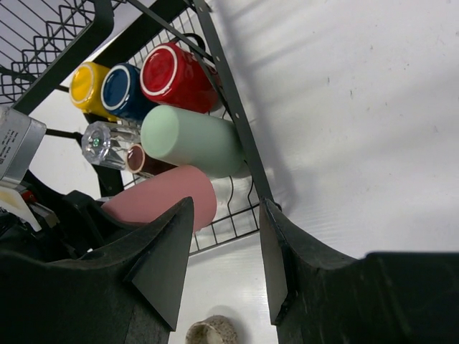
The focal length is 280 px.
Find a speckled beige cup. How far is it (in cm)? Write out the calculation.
Location: (216, 330)
Endpoints: (188, 329), (234, 329)
Size in pixels = 234 − 188 = 46 px
Physical size ≈ 6.7 cm
Distance = focal length × physical size / size in pixels = 280 × 6.7 / 46 = 40.8 cm
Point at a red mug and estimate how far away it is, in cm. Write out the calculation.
Location: (174, 80)
Endpoints: (148, 54), (206, 112)
Size in pixels = √((206 − 148)² + (112 − 54)²) = 82 px
Physical size ≈ 11.3 cm
Distance = focal length × physical size / size in pixels = 280 × 11.3 / 82 = 38.6 cm
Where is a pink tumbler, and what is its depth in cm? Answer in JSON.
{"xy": [145, 201], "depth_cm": 25.9}
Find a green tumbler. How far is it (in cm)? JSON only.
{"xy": [177, 136], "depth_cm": 30.0}
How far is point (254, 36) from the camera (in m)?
0.441
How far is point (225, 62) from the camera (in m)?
0.425
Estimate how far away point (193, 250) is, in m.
0.463
